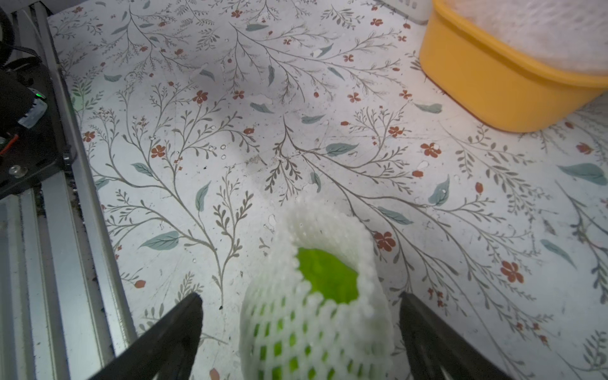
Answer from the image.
how far in front of the tool tip is the metal rail at (65, 213), along the approach
Use mm.
104
Say whether the arm needs to shift left or right to align with the metal rail at (65, 213).
left
